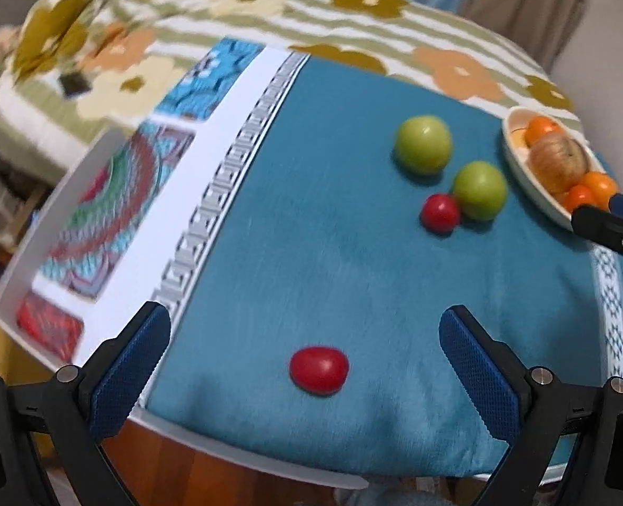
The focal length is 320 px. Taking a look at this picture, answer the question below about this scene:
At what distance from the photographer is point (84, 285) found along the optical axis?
20.2 cm

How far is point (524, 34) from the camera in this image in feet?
3.407

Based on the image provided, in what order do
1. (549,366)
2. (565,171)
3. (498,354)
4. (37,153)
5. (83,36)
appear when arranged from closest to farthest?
(498,354) < (549,366) < (565,171) < (37,153) < (83,36)

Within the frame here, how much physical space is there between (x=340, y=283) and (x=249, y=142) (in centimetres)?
15.7

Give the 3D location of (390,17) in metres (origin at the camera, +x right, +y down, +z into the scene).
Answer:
(0.272, -0.777, 0.851)

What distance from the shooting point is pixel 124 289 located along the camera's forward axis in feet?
0.683

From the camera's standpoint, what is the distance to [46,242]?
0.634 feet

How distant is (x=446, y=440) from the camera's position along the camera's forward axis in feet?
0.612

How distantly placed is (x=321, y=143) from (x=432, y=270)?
0.510 ft

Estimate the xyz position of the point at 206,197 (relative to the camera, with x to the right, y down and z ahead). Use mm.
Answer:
(-87, -44, 254)

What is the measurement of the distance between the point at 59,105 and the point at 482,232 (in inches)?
32.66

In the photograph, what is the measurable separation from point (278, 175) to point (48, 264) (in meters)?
0.214

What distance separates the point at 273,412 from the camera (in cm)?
18.8

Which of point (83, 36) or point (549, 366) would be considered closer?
point (549, 366)

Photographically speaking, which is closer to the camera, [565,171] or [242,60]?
[565,171]

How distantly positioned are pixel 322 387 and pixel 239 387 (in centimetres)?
5.3

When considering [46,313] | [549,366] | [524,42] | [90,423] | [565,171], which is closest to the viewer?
[90,423]

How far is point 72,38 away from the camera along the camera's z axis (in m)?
0.560

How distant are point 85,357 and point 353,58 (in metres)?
0.800

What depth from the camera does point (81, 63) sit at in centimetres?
60.8

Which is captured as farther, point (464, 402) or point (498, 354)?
point (464, 402)

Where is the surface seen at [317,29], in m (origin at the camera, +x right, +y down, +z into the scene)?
(0.019, -0.635, 0.766)

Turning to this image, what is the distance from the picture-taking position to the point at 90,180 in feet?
0.747
